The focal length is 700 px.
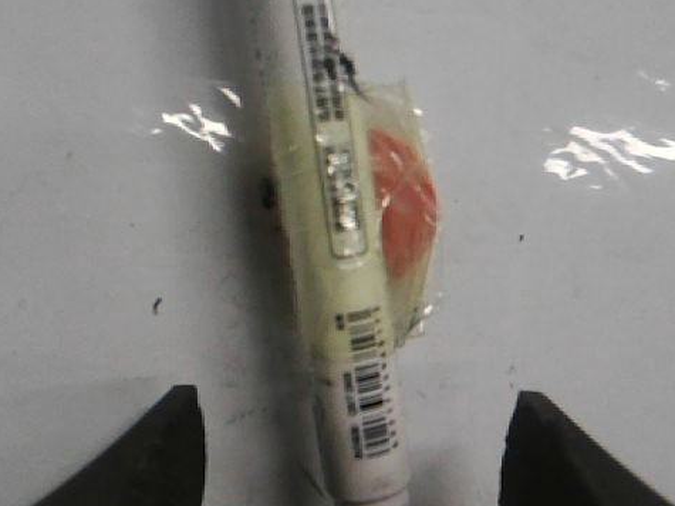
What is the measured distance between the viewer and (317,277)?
113 mm

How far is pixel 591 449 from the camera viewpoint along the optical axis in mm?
95

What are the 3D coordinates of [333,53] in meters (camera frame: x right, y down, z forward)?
(-0.001, -0.031, 0.108)

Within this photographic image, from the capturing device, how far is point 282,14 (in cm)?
10.6

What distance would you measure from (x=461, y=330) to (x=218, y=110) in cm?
6.4

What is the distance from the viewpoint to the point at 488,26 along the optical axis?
136mm

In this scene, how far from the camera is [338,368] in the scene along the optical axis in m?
0.115

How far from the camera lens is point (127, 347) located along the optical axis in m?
0.127

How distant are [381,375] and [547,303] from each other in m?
0.049

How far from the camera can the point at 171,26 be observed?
0.401ft

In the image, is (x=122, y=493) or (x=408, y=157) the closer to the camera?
(x=122, y=493)

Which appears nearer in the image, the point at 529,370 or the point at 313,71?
the point at 313,71

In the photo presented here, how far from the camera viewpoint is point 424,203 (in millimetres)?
127

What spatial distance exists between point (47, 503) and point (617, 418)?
0.119 m

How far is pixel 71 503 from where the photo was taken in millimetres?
77

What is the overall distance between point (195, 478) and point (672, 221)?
116 millimetres

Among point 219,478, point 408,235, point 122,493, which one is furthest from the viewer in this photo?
point 408,235

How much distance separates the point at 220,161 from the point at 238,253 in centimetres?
1.7

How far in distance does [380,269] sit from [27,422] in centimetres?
6.7

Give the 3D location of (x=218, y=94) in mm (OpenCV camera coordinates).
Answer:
(-21, -28, 126)

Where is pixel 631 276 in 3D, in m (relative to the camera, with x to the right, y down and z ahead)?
(0.064, 0.005, 0.151)

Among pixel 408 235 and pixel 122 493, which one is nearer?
pixel 122 493

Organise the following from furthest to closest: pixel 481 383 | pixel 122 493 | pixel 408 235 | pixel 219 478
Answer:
pixel 481 383 > pixel 408 235 > pixel 219 478 > pixel 122 493
